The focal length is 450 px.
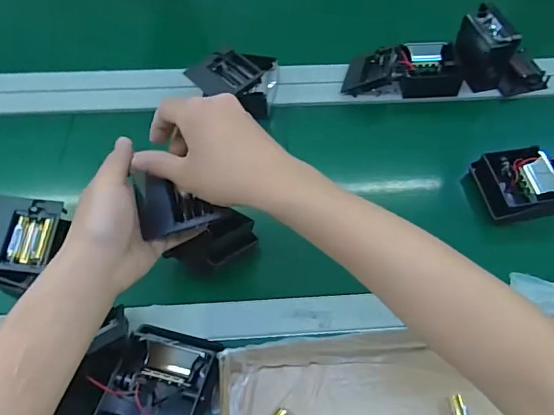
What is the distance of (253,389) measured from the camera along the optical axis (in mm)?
450

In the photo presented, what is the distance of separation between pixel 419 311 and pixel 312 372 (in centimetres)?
16.8

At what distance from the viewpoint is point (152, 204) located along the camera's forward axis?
433mm

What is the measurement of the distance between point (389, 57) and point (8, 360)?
22.68 inches

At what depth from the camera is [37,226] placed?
1.740 feet

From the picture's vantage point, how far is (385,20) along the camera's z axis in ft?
3.768

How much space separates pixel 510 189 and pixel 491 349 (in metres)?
0.334

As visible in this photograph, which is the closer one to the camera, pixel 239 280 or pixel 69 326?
pixel 69 326

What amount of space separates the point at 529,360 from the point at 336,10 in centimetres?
108.5

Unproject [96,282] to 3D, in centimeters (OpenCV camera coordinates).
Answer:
(-13.7, 5.8, 36.4)

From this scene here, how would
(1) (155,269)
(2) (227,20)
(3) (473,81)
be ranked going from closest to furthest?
(1) (155,269)
(3) (473,81)
(2) (227,20)

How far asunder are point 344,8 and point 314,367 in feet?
3.252

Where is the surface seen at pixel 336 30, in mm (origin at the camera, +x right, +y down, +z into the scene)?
(163, -474, 1211)

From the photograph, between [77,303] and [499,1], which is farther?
[499,1]

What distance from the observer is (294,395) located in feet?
1.466

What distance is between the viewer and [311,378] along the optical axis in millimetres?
451

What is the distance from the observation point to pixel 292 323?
19.11 inches

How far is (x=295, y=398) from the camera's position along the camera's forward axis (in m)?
0.446

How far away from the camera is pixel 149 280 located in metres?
0.548

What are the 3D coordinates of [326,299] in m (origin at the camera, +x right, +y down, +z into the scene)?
(0.056, 0.101, 0.497)

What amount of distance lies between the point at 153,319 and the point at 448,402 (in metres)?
0.313

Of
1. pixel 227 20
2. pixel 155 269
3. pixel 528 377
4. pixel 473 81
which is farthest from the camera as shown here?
pixel 227 20

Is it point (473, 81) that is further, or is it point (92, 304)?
point (473, 81)
